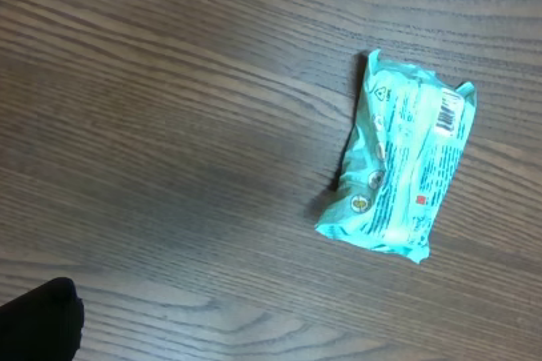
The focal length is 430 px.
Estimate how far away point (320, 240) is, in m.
0.303
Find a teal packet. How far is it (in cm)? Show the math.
Pixel: (413, 115)
Edges: (371, 249), (426, 71)
Apparent size = √((426 - 371)² + (249 - 71)²) = 186 px
True size ≈ 11.9 cm
Distance = focal length · true size / apparent size = 430 · 11.9 / 186 = 27.5 cm
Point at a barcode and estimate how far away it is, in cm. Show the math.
Pixel: (450, 99)
Edges: (445, 134), (454, 92)
Apparent size = √((454 - 445)² + (134 - 92)²) = 43 px
True size ≈ 2.7 cm
Distance = focal length · true size / apparent size = 430 · 2.7 / 43 = 27.0 cm
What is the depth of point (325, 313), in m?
0.312
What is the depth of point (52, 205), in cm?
28.5
